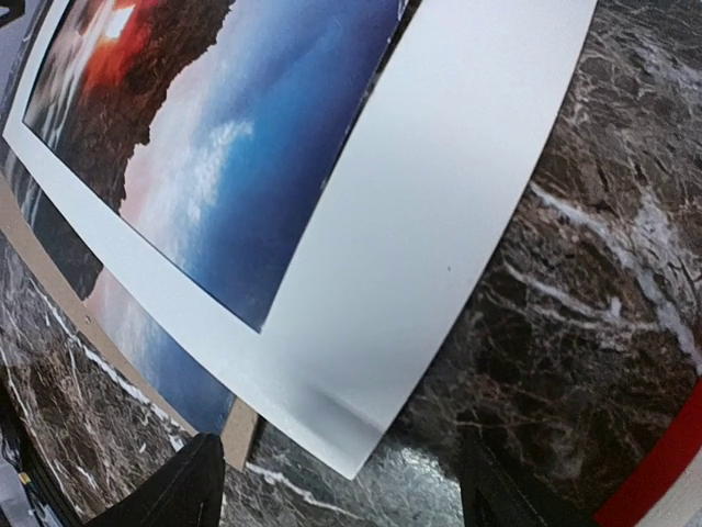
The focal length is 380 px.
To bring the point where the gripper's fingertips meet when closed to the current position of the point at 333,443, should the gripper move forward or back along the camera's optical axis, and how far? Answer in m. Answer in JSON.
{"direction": "forward", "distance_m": 0.018}

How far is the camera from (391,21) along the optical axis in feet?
0.322

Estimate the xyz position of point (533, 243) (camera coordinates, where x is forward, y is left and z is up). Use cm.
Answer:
(8.8, -5.0, 0.5)

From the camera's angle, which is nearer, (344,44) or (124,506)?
(124,506)

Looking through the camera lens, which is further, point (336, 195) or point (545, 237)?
point (336, 195)

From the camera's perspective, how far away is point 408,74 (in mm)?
98

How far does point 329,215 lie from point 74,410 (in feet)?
0.745

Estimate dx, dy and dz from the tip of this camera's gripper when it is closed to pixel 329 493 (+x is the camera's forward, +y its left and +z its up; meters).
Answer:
(0.022, 0.004, -0.028)

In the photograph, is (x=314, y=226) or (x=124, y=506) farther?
(x=314, y=226)

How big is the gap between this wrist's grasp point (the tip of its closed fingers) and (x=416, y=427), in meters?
0.024

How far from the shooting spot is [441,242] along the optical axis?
97 millimetres

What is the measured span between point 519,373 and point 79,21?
0.335 m

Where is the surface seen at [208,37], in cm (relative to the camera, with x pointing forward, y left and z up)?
(12.9, 5.4, 9.3)

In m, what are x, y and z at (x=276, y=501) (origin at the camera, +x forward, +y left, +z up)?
(0.125, 0.025, -0.092)

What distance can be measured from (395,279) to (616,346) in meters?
0.064

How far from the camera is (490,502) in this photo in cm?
7.5

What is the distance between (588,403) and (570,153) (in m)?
0.067

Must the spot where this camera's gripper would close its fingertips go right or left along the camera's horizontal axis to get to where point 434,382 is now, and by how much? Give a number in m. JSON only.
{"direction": "right", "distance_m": 0.026}

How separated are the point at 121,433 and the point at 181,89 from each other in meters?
0.178

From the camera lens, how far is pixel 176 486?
6.6 centimetres

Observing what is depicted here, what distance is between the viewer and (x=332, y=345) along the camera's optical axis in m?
0.110

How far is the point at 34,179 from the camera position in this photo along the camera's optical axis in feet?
0.674

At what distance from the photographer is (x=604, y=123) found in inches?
3.07

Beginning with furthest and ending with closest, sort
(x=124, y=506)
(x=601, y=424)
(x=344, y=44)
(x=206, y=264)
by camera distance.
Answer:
(x=206, y=264) → (x=344, y=44) → (x=601, y=424) → (x=124, y=506)

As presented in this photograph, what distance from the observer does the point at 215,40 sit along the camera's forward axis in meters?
0.127

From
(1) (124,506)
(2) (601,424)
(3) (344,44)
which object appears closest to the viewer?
(1) (124,506)

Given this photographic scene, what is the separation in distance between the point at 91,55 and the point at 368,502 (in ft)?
0.909
